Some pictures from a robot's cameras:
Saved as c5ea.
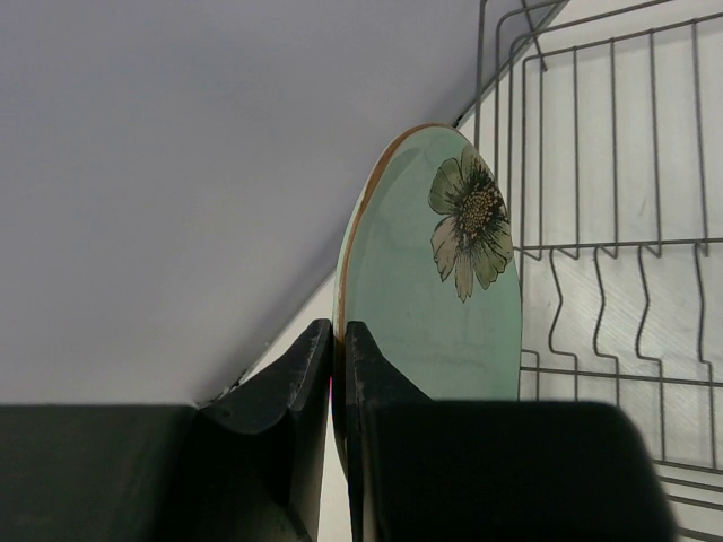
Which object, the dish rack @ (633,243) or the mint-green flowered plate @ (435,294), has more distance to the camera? dish rack
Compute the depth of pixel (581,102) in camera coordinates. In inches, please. 16.5
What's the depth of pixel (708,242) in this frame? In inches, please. 13.8
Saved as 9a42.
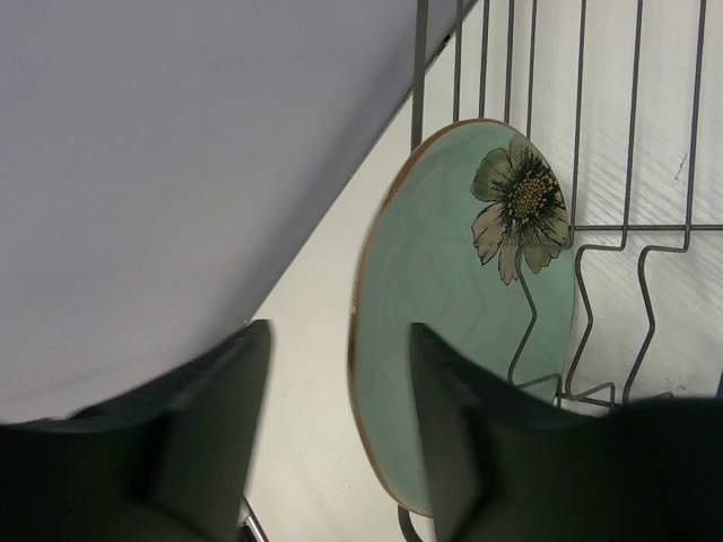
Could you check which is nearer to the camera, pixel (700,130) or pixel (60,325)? pixel (700,130)
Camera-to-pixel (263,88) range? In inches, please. 13.1
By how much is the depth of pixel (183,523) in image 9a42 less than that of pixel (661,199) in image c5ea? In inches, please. 11.8
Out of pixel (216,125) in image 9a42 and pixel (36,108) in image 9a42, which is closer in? pixel (36,108) in image 9a42
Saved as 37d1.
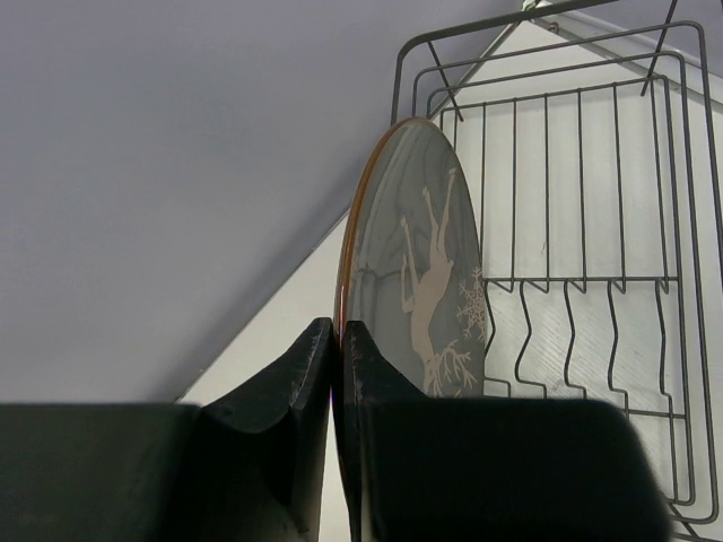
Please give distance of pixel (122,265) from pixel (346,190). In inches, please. 10.7
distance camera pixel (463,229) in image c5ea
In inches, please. 7.9
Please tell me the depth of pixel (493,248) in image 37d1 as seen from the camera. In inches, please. 17.4
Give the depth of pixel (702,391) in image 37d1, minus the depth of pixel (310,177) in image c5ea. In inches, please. -3.9
